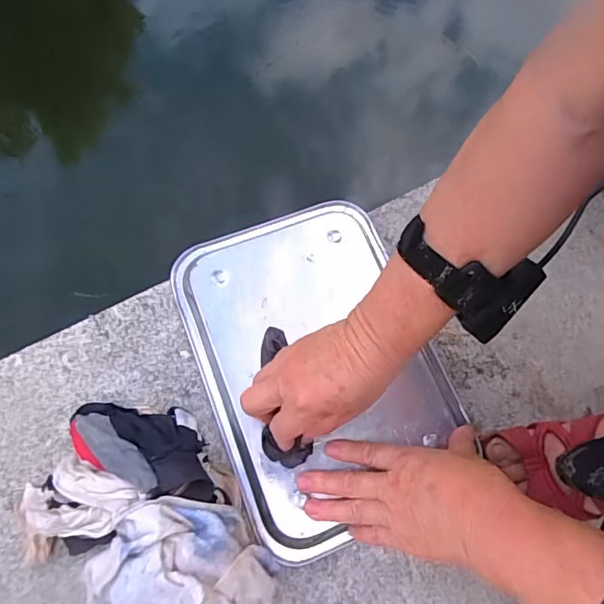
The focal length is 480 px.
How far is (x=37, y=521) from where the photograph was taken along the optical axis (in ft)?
1.263

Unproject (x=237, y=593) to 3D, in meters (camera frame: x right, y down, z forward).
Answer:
(-0.049, 0.220, 0.365)

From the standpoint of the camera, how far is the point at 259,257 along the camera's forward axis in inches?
19.23

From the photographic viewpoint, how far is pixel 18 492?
0.427 m

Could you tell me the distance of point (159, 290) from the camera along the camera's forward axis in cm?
49.1

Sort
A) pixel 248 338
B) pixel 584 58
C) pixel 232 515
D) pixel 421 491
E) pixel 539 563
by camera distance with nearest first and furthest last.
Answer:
pixel 584 58 → pixel 539 563 → pixel 421 491 → pixel 232 515 → pixel 248 338

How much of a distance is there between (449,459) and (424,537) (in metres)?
0.058

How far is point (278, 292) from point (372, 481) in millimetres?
194

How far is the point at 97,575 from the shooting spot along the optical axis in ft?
1.206

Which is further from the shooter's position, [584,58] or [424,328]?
[424,328]

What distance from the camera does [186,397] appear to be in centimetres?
45.8

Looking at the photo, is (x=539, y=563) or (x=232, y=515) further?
(x=232, y=515)

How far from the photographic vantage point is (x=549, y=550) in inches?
11.63

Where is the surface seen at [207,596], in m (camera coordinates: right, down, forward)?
(-0.067, 0.208, 0.341)

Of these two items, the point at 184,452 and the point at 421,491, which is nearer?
the point at 421,491

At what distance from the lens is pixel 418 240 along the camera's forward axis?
334 millimetres

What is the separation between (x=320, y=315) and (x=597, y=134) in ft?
0.883

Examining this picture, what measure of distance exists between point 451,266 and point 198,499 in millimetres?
263

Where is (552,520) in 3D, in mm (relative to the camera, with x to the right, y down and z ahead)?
(159, 139, 306)

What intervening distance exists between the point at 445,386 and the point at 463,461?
0.112 m

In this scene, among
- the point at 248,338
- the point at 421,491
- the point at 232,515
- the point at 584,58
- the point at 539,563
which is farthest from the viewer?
the point at 248,338

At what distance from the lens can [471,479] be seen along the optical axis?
0.346 m

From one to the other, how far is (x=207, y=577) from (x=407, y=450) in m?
0.177
